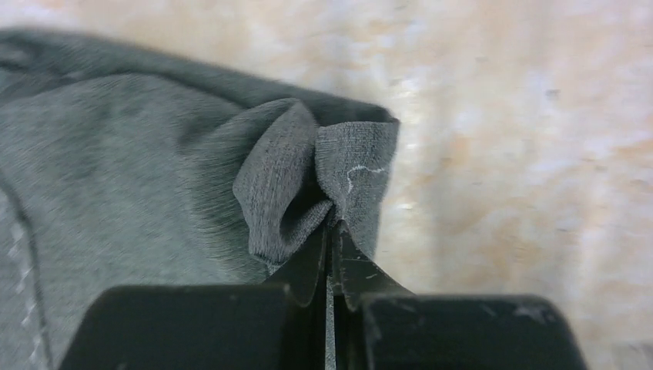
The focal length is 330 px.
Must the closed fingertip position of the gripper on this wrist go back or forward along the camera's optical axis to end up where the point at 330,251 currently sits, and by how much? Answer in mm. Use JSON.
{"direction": "back", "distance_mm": 43}

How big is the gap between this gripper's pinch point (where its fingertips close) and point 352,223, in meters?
0.02

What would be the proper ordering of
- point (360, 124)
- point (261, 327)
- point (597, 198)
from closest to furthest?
point (261, 327), point (360, 124), point (597, 198)

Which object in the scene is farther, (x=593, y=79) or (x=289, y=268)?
(x=593, y=79)

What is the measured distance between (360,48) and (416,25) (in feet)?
0.10

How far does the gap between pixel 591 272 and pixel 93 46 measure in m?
0.31

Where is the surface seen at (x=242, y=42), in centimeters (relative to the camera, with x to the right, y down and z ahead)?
(-4.1, -6.6, 15.4)

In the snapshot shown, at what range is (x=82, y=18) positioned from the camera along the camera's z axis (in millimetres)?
145

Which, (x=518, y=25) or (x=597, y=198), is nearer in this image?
(x=518, y=25)

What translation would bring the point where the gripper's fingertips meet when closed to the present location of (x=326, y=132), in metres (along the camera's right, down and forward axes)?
(-0.003, -0.043, 0.000)

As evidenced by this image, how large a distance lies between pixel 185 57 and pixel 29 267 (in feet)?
0.47

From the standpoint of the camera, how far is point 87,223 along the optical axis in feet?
0.57

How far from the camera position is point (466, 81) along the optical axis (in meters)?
0.17

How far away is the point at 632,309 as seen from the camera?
8.94 inches

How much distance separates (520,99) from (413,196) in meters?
0.07

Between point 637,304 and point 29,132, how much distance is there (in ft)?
1.23

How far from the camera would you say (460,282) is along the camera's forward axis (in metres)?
0.21

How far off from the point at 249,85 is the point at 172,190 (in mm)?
66

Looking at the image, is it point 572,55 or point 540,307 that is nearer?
point 540,307

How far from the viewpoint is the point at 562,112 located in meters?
0.18

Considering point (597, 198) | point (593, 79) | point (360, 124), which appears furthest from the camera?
point (597, 198)

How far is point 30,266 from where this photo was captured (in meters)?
0.18

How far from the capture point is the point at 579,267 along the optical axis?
212 mm

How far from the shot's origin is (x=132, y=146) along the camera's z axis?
0.16 m

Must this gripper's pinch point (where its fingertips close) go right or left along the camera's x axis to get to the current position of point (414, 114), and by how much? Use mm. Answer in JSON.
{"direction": "right", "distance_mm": 43}

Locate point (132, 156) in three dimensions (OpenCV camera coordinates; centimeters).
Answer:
(-9.9, -1.4, 16.4)

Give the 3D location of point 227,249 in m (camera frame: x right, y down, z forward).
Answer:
(-0.053, 0.033, 0.170)
